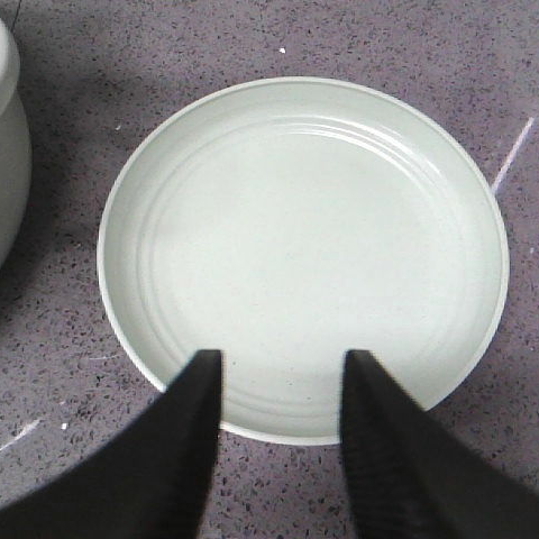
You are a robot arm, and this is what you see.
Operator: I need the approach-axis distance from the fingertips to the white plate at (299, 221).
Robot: 7.3 inches
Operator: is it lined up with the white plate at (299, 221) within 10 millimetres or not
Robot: No
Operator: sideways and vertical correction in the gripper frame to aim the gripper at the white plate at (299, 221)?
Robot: 0.4 inches to the right; 0.8 inches down
